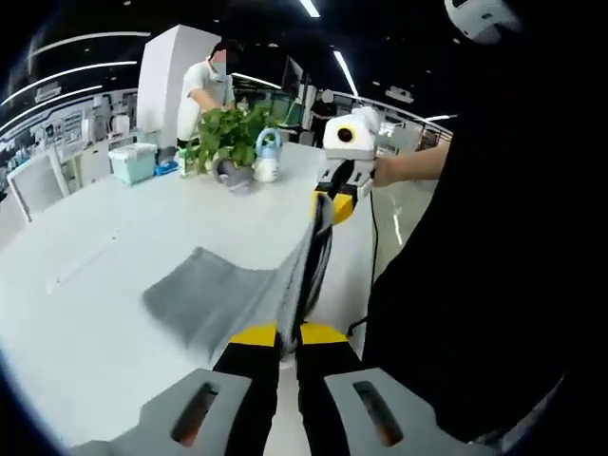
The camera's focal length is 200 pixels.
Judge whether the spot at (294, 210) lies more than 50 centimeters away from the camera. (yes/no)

Yes

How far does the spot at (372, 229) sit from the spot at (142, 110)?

About 399.3 centimeters

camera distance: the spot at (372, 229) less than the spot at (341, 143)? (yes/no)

No

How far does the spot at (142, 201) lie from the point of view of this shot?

About 50.8 centimeters

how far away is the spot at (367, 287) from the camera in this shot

About 38.3 centimeters

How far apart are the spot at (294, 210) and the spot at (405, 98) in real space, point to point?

About 536.8 centimeters

